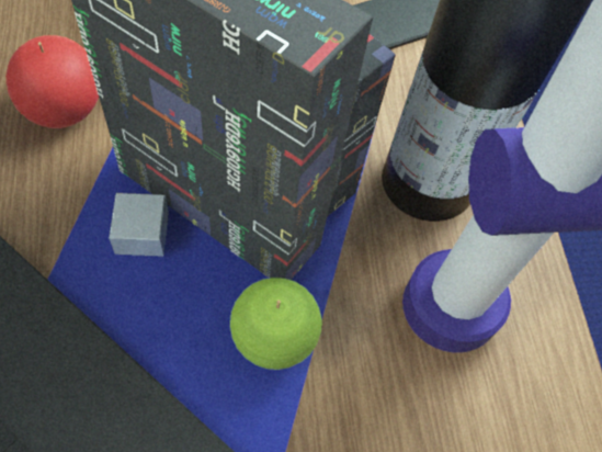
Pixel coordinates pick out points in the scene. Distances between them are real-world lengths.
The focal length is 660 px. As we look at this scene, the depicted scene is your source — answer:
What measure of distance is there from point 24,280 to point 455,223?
0.381 metres

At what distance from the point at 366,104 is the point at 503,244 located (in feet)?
0.465

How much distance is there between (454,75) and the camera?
1.518ft

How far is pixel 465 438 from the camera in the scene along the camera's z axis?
20.27 inches

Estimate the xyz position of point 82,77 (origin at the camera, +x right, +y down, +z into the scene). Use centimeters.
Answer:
(-19.5, -13.3, 58.5)

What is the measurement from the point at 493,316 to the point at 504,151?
0.650 feet

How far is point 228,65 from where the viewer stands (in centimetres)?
37.7

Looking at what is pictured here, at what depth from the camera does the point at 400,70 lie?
69.8 cm

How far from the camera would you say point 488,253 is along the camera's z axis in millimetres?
442

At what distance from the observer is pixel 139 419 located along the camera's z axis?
0.486m

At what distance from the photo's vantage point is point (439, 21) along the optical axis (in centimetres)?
45.7

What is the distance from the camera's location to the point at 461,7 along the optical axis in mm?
427

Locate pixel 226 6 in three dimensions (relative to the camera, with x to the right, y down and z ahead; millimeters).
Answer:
(-40, -117, 357)

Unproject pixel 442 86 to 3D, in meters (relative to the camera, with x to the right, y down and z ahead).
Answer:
(0.099, -0.098, 0.478)

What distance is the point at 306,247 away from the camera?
544 mm
